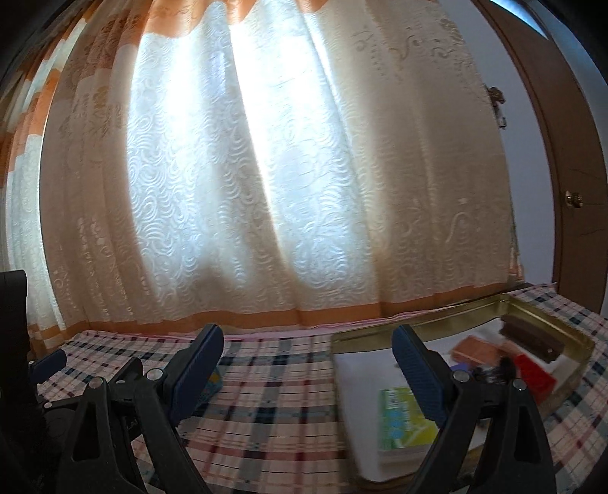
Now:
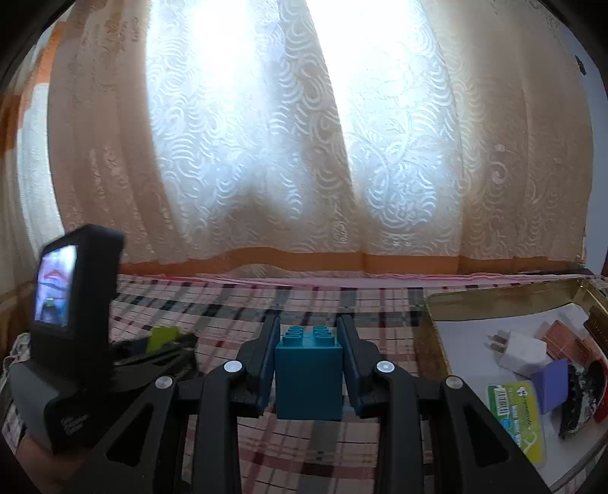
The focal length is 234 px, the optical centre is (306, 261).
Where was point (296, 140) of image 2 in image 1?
[237, 227]
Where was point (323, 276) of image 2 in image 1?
[269, 331]
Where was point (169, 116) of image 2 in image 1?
[145, 203]
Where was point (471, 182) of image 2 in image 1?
[381, 240]
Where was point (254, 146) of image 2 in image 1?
[209, 231]
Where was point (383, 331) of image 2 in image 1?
[310, 365]
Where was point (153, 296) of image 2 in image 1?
[134, 349]
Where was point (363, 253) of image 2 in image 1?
[297, 310]
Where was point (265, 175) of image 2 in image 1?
[218, 254]
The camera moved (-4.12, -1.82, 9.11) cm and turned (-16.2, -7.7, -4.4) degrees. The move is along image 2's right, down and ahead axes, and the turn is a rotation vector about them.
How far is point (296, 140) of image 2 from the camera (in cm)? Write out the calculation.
Match in image 1: (237, 227)
Lens distortion: too large to triangulate
Depth ≈ 24.0 cm
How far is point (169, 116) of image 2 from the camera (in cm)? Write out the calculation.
Match in image 1: (145, 203)
Lens distortion: too large to triangulate
Depth ≈ 23.5 cm
